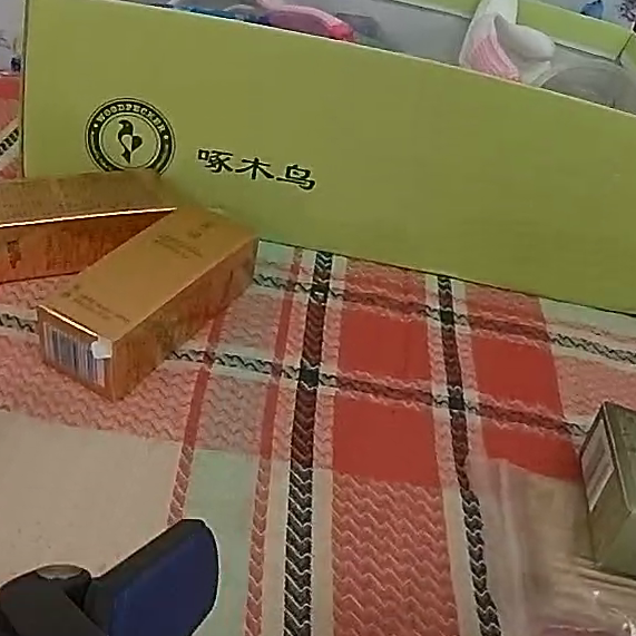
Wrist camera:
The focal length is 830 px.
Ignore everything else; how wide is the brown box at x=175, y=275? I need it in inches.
1.5 inches.

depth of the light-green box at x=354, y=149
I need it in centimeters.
30.9 centimeters.

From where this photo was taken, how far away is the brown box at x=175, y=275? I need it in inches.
10.1 inches.

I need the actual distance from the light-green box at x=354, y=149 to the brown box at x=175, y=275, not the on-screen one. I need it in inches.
3.5 inches.

